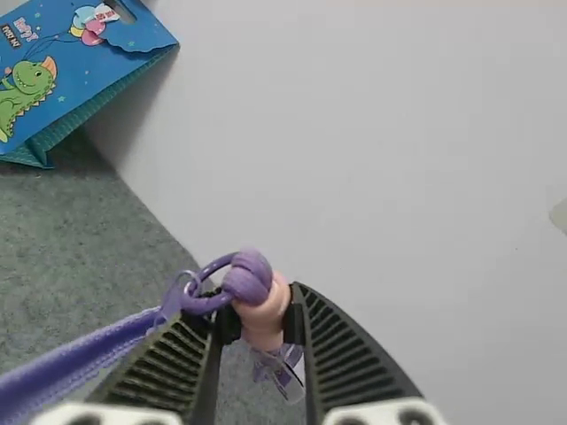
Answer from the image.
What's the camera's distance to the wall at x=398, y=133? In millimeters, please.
Roughly 433mm from the viewpoint.

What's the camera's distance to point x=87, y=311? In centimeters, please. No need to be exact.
43cm from the camera.

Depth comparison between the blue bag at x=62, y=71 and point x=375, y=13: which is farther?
The blue bag at x=62, y=71, it's more distant.

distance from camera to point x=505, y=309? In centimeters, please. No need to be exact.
42cm or so.

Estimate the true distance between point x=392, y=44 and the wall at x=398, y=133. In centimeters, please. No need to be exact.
approx 9cm

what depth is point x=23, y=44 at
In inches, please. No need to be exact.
Maybe 20in.

